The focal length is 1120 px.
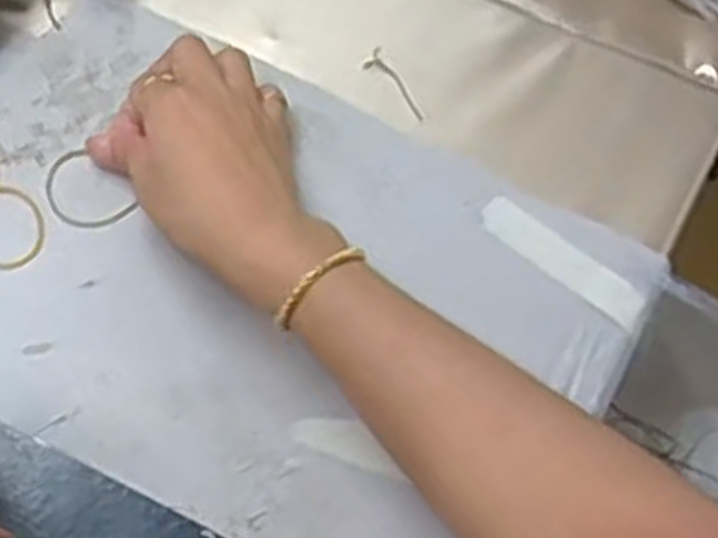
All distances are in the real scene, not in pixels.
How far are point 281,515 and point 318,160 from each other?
0.582 ft

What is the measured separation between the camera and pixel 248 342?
51.5 centimetres

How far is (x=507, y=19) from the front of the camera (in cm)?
60.7

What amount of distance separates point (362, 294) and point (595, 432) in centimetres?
10.4

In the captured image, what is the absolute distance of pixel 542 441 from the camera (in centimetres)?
42.9

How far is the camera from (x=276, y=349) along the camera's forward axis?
1.689ft

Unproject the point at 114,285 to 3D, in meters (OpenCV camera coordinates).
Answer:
(-0.115, 0.008, 0.519)

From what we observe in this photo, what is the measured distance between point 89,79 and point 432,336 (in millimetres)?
236

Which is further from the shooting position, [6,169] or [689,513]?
[6,169]

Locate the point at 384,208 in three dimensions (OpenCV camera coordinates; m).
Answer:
(0.011, -0.029, 0.555)

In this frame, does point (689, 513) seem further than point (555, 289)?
No

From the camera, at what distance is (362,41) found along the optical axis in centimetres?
59.3

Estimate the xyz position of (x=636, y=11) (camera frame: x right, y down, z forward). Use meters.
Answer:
(0.144, -0.136, 0.632)

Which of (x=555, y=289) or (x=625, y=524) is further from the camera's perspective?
(x=555, y=289)

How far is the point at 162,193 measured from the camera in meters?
0.488

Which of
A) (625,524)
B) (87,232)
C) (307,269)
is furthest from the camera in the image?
(87,232)

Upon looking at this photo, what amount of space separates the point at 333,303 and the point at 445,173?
0.132 meters

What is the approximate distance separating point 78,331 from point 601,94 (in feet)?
0.945

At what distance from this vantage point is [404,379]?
446 mm

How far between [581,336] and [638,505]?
13.8 cm

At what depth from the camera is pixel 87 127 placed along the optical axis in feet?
1.827

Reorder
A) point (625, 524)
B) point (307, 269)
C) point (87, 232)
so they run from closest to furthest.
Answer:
point (625, 524), point (307, 269), point (87, 232)

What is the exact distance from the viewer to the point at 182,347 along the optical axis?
0.512 metres
